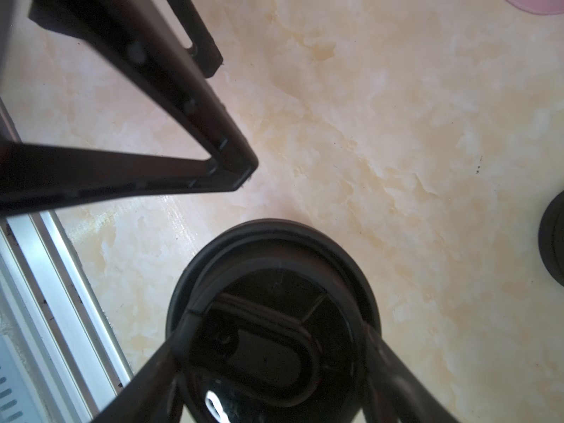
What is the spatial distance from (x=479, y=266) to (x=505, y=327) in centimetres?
5.4

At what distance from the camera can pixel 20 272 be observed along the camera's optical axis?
0.206 metres

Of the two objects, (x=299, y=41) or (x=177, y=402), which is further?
(x=299, y=41)

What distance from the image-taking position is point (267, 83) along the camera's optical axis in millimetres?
199

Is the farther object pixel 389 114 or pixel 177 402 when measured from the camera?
pixel 389 114

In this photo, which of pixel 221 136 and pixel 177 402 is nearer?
pixel 221 136

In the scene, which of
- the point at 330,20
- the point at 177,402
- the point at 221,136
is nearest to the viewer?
the point at 221,136

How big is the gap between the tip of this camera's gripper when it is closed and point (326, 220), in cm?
12.5

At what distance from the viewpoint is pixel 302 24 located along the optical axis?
0.646 feet

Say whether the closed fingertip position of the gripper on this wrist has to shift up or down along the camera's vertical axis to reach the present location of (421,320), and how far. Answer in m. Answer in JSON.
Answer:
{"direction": "down", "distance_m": 0.041}

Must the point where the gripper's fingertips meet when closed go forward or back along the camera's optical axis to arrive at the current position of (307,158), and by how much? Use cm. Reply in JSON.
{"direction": "forward", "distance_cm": 10.7}

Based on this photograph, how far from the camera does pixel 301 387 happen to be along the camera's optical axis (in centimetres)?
8.6

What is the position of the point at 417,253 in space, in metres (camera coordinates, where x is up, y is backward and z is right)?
(-0.033, -0.210, 0.115)

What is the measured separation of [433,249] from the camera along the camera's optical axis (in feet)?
0.688

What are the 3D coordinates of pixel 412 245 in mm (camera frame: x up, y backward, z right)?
(-27, -209, 111)

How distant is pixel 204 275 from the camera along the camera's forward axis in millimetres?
94

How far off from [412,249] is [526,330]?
116mm

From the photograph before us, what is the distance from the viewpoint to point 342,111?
0.202 meters

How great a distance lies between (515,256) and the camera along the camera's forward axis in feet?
0.692

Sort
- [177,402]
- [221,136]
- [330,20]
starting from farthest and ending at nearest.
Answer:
[330,20], [177,402], [221,136]

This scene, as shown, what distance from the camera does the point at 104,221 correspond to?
20.4cm

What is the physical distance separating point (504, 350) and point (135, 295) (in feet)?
1.057

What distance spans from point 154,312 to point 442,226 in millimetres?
260

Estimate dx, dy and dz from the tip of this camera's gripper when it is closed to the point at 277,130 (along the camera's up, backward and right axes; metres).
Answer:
(0.112, -0.106, 0.001)

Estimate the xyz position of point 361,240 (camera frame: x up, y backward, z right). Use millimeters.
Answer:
(-23, -208, 68)

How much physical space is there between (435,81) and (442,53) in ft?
0.074

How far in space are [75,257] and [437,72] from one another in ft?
1.147
